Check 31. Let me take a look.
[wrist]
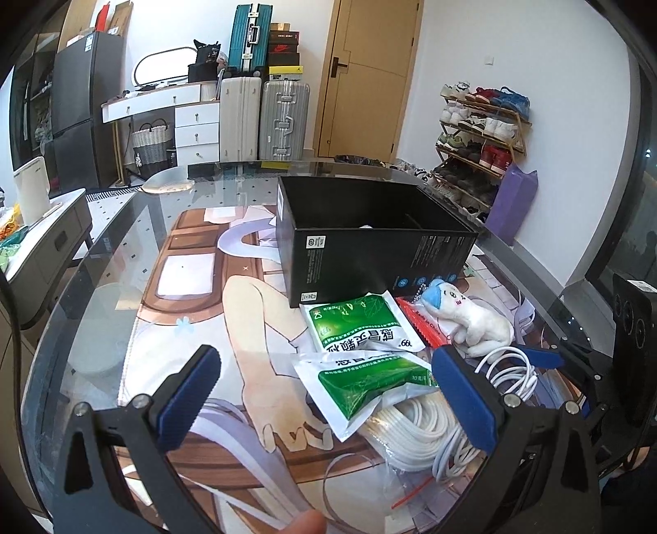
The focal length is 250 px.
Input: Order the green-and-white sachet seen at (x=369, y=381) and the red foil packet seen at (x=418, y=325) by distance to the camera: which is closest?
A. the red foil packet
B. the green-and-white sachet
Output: B.
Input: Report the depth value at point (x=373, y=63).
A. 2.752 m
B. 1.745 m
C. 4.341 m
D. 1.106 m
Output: B.
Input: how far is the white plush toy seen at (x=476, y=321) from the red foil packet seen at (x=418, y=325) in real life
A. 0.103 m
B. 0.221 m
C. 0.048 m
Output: C.
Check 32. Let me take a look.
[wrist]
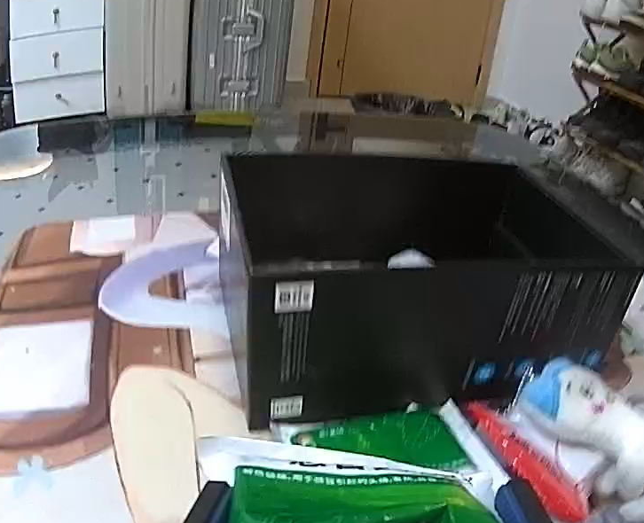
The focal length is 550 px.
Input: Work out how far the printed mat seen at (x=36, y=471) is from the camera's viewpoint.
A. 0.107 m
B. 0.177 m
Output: B.
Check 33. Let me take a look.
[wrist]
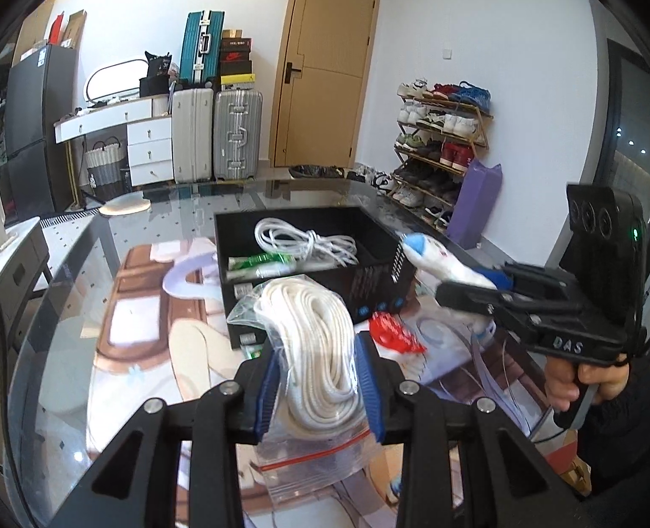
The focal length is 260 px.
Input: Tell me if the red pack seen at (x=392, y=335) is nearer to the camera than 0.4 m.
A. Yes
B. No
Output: A.
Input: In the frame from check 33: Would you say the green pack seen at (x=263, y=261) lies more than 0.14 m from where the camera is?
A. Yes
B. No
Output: A.
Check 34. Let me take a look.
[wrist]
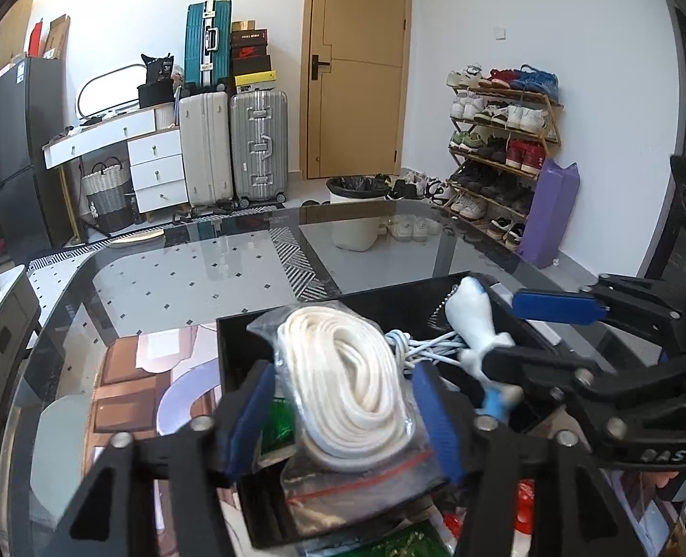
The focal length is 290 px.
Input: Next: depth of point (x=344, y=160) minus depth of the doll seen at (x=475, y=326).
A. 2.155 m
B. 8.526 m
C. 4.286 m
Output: A.
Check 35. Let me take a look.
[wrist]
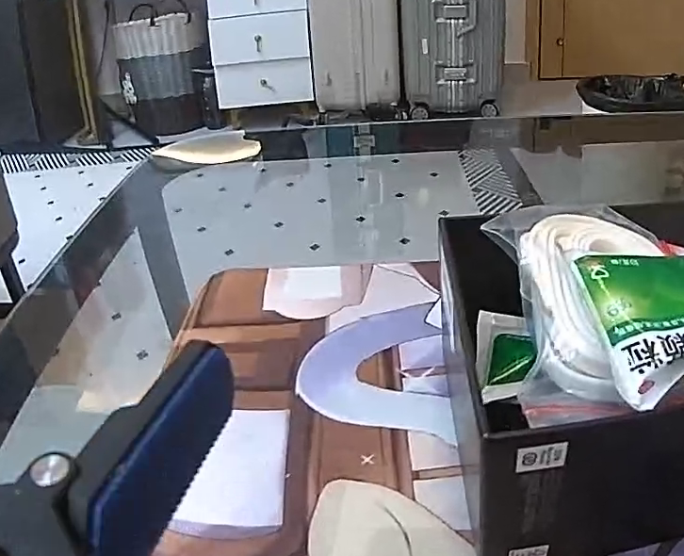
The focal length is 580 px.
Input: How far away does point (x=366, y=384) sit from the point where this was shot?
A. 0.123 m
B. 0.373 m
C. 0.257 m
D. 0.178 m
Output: C.
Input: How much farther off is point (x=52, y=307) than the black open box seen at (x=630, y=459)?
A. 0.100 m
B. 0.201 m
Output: B.
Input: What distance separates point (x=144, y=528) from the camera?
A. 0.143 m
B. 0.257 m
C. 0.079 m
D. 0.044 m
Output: C.
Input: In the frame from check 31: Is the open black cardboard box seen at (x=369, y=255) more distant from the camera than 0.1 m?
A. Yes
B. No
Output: A.
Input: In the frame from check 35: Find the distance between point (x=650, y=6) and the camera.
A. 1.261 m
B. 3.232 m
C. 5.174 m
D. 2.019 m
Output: D.
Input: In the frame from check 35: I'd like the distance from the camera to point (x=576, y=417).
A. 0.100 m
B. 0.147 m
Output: B.
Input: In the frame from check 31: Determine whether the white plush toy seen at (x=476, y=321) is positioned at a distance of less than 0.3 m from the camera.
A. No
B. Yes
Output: B.
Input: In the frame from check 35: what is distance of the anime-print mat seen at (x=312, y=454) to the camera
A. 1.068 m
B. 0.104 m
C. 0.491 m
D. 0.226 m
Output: D.
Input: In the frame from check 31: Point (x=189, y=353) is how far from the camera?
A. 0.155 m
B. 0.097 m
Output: A.
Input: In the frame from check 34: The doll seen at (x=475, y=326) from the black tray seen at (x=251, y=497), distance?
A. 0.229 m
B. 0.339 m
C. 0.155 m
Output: C.
